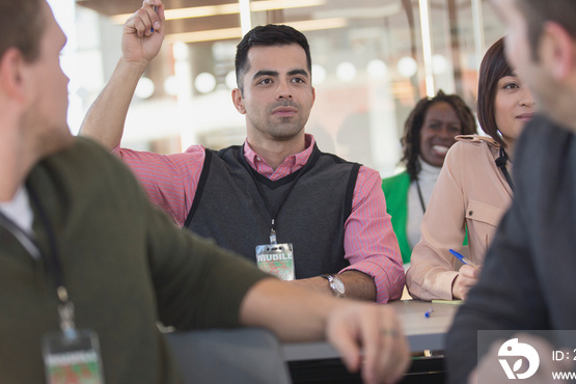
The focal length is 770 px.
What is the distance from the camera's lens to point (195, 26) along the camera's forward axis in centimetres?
622

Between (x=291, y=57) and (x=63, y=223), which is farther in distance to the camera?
(x=291, y=57)

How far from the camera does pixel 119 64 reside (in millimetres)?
2743

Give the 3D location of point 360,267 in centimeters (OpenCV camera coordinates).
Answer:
(25, 26, 268)

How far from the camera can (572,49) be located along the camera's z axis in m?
1.16

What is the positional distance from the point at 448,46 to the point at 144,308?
17.6ft

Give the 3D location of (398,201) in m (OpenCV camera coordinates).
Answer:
(0.62, 0.06, 4.31)

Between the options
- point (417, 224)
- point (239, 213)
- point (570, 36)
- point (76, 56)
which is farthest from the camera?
point (76, 56)

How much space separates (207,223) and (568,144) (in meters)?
1.74

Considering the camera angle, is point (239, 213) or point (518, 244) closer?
point (518, 244)

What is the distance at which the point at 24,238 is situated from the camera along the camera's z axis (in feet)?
4.16

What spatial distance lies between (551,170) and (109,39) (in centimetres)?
541

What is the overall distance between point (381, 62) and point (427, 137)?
6.35 feet

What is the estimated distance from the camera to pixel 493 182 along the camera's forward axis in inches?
108

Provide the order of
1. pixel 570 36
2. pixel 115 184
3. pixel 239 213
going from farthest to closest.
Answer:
pixel 239 213
pixel 115 184
pixel 570 36

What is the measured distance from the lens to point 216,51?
20.5 feet

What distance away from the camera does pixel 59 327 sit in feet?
4.05

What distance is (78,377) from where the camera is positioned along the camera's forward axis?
45.6 inches

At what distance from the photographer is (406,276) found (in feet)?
8.75

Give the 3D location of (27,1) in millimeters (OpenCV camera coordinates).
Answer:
(-435, -318, 1312)

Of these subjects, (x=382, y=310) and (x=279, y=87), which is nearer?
(x=382, y=310)

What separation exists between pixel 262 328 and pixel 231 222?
143cm

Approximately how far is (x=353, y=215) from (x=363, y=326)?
160 centimetres
